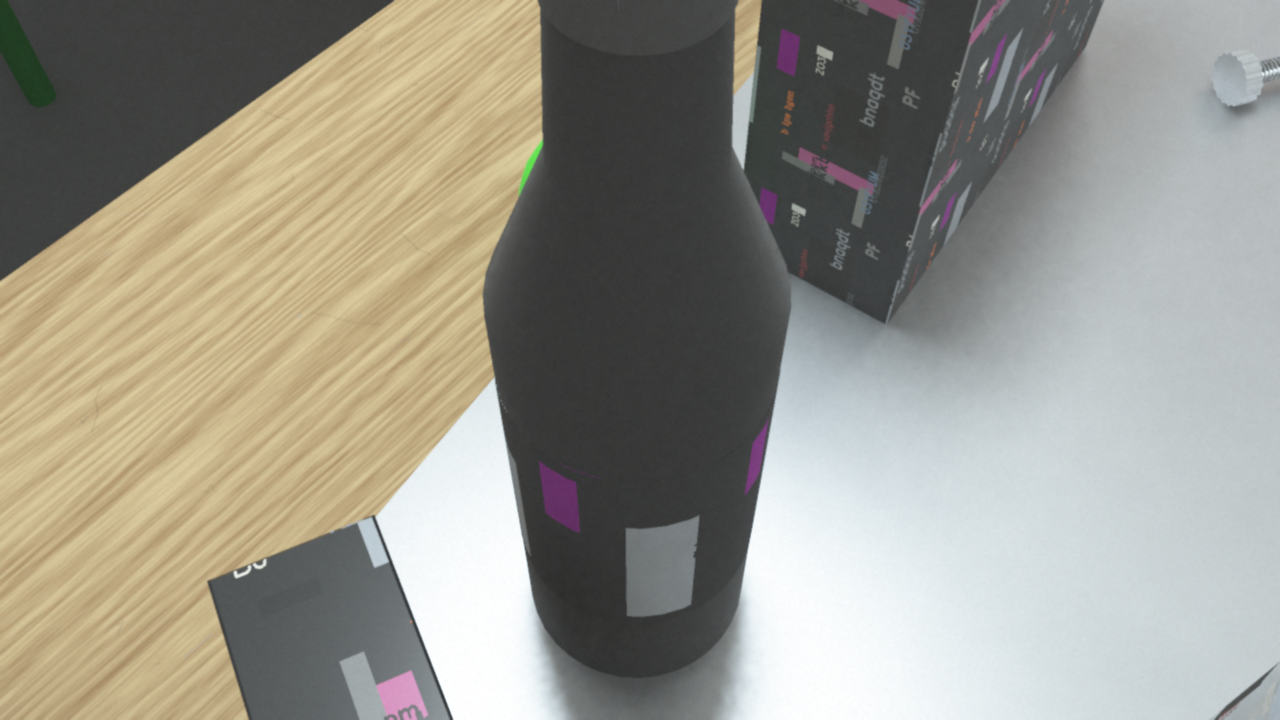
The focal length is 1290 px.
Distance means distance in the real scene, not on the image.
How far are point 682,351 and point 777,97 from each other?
0.161 meters

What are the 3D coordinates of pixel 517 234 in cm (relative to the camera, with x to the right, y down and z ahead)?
(-2.2, -2.2, 22.9)

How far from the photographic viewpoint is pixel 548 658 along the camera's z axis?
35.4 cm

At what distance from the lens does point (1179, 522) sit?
37.7 centimetres

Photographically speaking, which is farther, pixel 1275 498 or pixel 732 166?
pixel 1275 498

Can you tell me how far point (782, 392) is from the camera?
40.0 cm

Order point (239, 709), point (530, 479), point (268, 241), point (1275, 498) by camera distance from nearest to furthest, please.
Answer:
point (530, 479), point (239, 709), point (1275, 498), point (268, 241)

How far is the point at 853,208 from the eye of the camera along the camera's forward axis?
38.1 cm

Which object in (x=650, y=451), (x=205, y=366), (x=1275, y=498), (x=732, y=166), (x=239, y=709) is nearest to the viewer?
(x=732, y=166)

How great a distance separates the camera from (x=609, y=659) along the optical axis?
341mm

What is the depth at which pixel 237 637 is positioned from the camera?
260 millimetres

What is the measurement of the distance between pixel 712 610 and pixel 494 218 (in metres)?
0.170

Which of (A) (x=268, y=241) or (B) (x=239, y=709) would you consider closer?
(B) (x=239, y=709)

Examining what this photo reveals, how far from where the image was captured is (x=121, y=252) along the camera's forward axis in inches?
16.91

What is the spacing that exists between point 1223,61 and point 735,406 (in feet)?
1.023

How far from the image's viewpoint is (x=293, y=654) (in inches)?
10.18

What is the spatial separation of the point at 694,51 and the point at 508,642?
8.52 inches

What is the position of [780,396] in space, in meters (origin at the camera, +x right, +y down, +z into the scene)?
(0.043, 0.011, 0.400)

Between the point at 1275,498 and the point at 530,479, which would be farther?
the point at 1275,498

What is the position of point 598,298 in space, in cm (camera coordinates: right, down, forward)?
(-0.7, -1.0, 21.9)

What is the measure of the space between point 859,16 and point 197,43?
1.157 metres

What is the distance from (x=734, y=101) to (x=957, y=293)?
11.0 centimetres

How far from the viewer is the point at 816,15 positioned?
33.5cm
